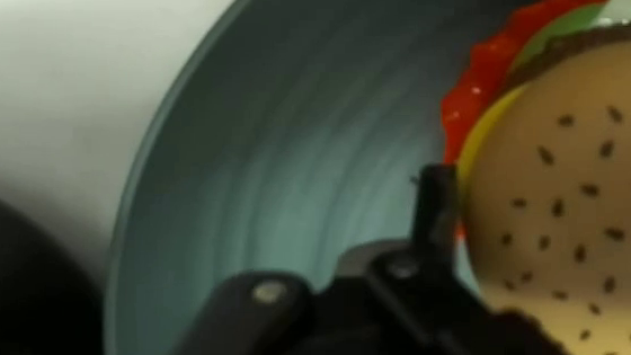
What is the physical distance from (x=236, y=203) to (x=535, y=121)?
0.287ft

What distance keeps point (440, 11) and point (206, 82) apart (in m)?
0.053

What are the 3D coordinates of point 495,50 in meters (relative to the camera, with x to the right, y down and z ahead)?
(0.038, -0.027, 0.171)

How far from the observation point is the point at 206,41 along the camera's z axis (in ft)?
0.553

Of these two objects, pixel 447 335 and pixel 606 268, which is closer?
pixel 447 335

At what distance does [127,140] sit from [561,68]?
123 mm

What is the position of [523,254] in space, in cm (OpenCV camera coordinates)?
(3.5, 1.3, 13.9)

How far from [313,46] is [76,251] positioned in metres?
0.095

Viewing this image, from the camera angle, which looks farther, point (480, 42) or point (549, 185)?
point (480, 42)

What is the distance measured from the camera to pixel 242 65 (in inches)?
6.97

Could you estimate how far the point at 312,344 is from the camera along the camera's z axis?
116mm

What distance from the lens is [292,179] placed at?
0.206 metres

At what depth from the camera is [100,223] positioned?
0.233 meters

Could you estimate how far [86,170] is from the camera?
228mm

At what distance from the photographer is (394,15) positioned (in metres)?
0.182

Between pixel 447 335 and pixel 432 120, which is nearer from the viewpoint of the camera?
pixel 447 335

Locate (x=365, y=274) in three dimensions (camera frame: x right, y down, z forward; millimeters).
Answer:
(7, 14, 122)

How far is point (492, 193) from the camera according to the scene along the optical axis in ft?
0.465

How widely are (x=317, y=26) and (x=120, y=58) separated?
0.196 ft

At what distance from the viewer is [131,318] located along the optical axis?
198 mm

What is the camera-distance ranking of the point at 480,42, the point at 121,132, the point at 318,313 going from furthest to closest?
the point at 121,132, the point at 480,42, the point at 318,313

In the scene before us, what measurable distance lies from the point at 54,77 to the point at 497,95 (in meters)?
0.117

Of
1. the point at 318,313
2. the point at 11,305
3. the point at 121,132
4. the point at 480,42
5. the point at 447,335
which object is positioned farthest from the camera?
the point at 121,132
